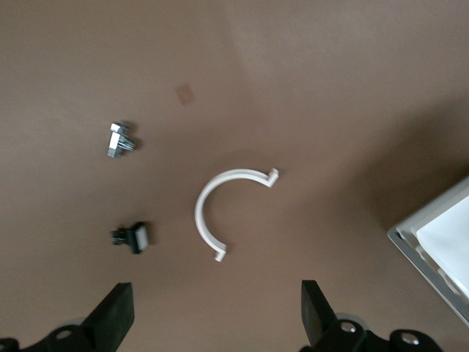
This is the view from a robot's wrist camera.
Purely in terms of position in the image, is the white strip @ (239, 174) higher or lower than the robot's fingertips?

In the image, the white strip @ (239, 174) appears higher than the robot's fingertips.

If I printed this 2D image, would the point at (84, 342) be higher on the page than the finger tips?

No.

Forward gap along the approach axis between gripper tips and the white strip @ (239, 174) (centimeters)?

About 31.6 cm along the axis.

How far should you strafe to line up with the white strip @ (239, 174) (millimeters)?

Should be 15 mm right.

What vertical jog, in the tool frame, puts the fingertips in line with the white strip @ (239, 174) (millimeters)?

Shift 43 mm up.

